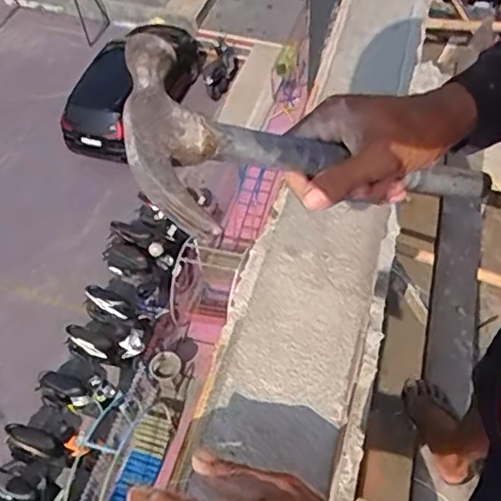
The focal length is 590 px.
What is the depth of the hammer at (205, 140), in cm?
43.3
